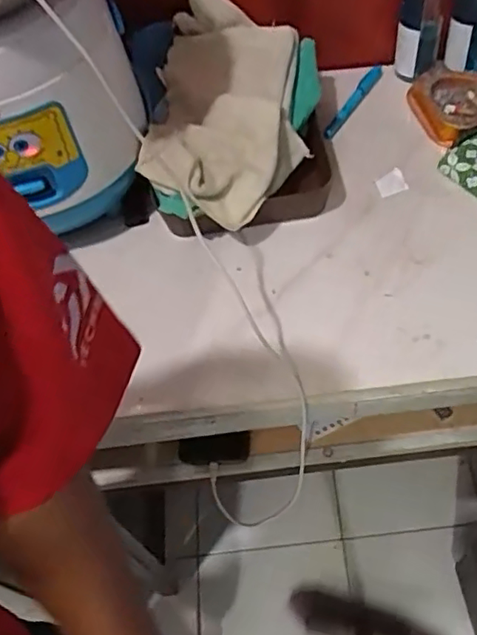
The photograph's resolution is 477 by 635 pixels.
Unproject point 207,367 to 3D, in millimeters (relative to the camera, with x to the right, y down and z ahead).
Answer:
(-26, 49, 545)

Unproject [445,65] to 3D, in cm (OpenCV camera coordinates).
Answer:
(25.9, -30.5, 75.1)

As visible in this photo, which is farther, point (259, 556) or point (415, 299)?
point (259, 556)

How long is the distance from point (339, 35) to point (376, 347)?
0.480 meters

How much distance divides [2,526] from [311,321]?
32.3 cm

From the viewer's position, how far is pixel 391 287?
22.47 inches

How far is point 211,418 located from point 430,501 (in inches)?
30.40

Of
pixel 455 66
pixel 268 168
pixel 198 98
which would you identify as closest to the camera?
pixel 268 168

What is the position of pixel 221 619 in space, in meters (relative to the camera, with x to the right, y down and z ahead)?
(-0.031, 0.572, 1.061)

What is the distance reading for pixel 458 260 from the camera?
0.577 meters

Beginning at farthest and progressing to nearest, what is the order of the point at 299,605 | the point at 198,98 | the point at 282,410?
the point at 299,605, the point at 198,98, the point at 282,410

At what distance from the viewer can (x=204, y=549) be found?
3.815ft

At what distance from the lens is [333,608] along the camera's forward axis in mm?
1043

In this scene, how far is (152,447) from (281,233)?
26.6cm

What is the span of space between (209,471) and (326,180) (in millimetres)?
331

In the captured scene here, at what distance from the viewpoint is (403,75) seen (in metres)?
0.757

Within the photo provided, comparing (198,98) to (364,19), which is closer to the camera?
(198,98)

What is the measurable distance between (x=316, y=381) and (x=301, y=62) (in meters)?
0.363

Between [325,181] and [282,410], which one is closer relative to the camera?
[282,410]

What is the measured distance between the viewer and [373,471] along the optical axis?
3.810ft

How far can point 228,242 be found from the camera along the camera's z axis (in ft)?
2.076

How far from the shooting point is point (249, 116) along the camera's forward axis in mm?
625

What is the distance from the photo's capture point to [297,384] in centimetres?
51.5
